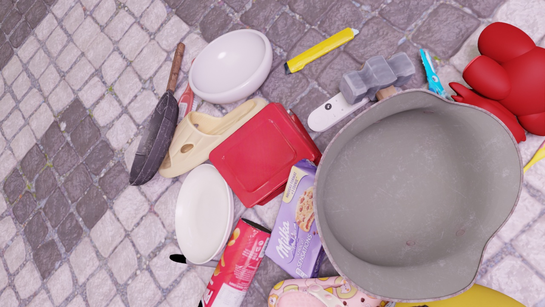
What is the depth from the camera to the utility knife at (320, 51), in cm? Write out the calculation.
Opposite edges: (285, 70), (356, 29)
Physical size across the view ≈ 15.7 cm
Size in the image = sqrt((356 - 285)^2 + (70 - 29)^2) = 82 px
Focal length ≈ 390 px
Distance from the camera = focal length * physical size / size in the image = 390 * 15.7 / 82 = 74.7 cm
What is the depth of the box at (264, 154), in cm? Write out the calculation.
Opposite edges: (227, 184), (302, 124)
Physical size across the view ≈ 16.7 cm
Size in the image = sqrt((302 - 227)^2 + (184 - 124)^2) = 96 px
Distance from the camera = focal length * physical size / size in the image = 390 * 16.7 / 96 = 67.8 cm
